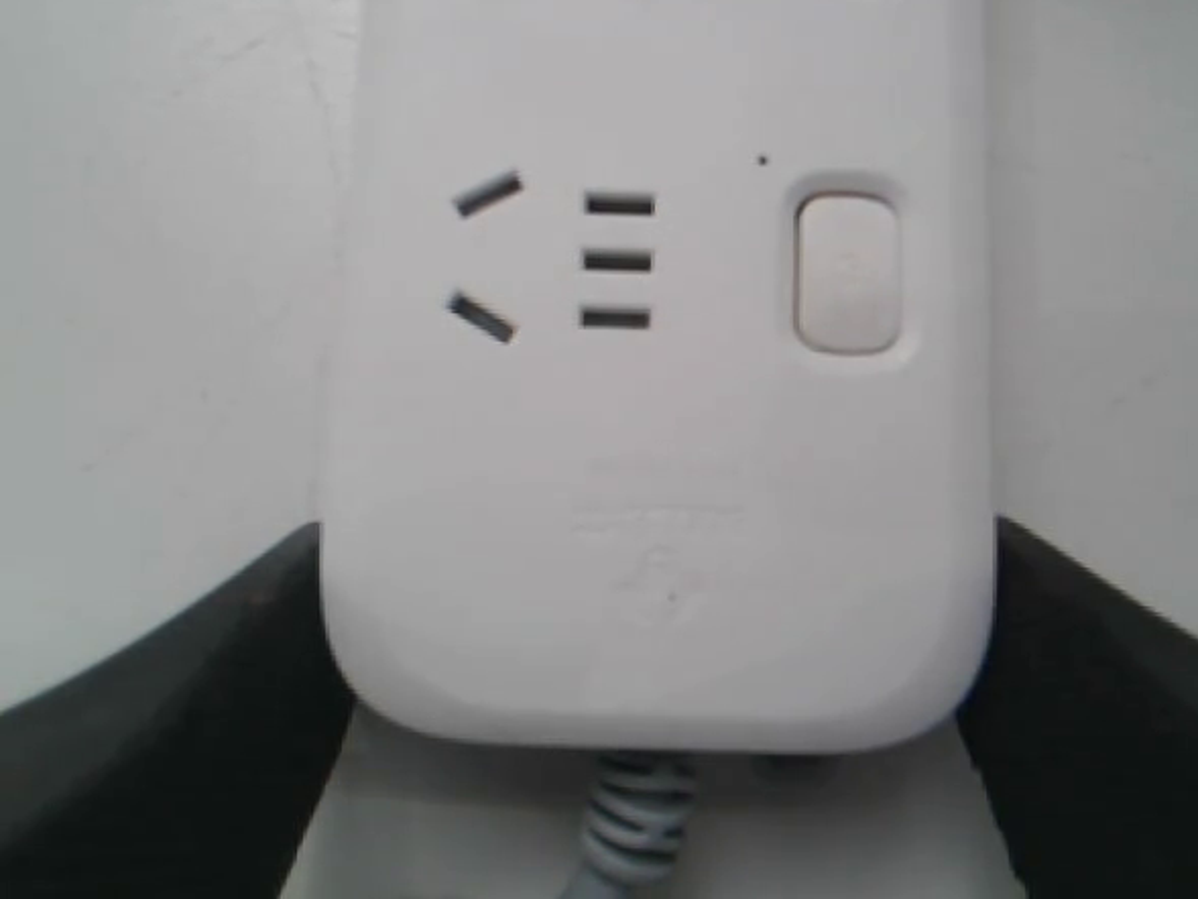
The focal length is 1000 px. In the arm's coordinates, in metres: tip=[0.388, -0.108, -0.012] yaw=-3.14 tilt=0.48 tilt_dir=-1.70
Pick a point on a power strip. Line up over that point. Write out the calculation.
Power strip: at (651, 452)
Spot straight below the gripper: (661, 632)
Gap right in the image ≈ -0.002 m
Gap up in the image ≈ 0.021 m
Image right, in the arm's axes = (cos(yaw), sin(yaw)) = (cos(-3.14), sin(-3.14)) = (-1.000, -0.002)
Image up, in the arm's axes = (-sin(yaw), cos(yaw)) = (0.002, -1.000)
Move = gap right * image right + gap up * image up = -0.002 * (-1.000, -0.002) + 0.021 * (0.002, -1.000) = (0.002, -0.021) m
New position = tip + move = (0.388, -0.108) + (0.002, -0.021) = (0.390, -0.129) m
Length of the move = sqrt(0.002^2 + (-0.021)^2) = 0.021 m
Already lined up (within 0.02 m)? 0.021 >= 0.02, so no
